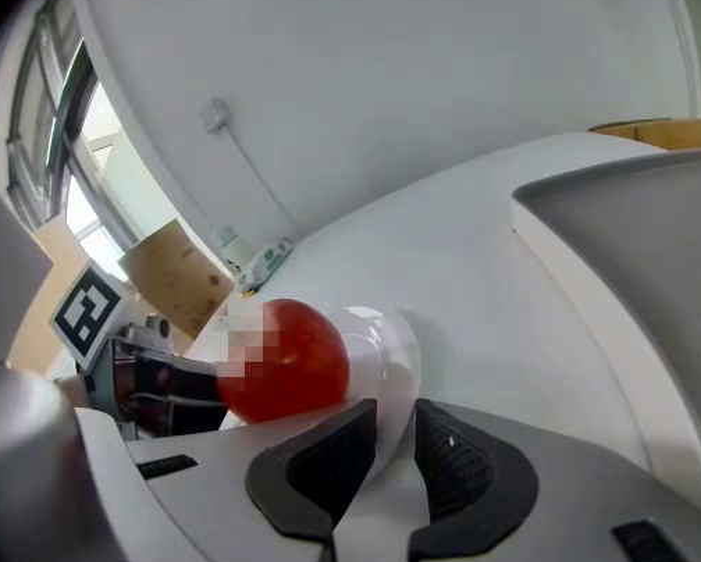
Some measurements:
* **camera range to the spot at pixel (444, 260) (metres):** 0.190
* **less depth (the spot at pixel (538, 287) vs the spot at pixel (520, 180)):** spot at pixel (538, 287)
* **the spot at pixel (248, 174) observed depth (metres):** 0.664
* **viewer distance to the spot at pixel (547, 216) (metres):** 0.115
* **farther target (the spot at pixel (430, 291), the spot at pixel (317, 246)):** spot at pixel (317, 246)
